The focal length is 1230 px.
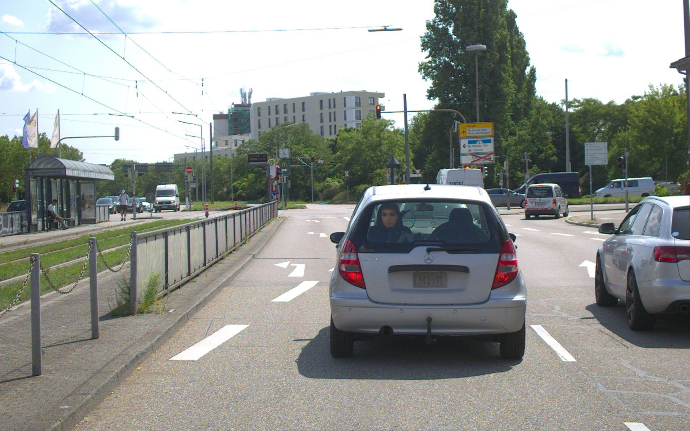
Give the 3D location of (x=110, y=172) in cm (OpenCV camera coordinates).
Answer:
(-1089, -177, 5769)

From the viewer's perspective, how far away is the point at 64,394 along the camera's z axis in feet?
28.1

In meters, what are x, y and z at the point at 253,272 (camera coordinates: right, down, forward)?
(-1.65, 1.13, 22.73)

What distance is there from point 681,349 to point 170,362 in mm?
4938

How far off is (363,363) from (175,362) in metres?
1.67

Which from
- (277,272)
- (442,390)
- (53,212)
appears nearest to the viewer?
(442,390)

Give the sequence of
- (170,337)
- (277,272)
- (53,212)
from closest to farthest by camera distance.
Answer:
(170,337)
(277,272)
(53,212)

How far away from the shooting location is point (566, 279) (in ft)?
68.4

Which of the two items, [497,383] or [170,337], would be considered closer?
[497,383]

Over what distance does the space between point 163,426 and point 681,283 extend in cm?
609

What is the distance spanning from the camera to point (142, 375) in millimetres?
10147

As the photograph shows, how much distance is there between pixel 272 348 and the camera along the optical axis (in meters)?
11.9

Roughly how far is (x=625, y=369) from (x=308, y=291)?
28.0 feet

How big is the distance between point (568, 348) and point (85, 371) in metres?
4.83

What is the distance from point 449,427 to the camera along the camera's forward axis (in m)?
7.99

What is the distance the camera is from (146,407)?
28.6 feet

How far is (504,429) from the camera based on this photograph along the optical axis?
26.1 ft

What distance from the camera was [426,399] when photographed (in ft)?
29.6

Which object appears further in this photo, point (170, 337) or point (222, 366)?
point (170, 337)

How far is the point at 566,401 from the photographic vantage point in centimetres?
902

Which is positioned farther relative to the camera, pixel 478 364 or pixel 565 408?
pixel 478 364

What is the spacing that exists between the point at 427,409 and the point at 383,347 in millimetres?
2554

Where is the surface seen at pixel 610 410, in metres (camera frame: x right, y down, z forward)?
(1.87, 1.38, 8.60)
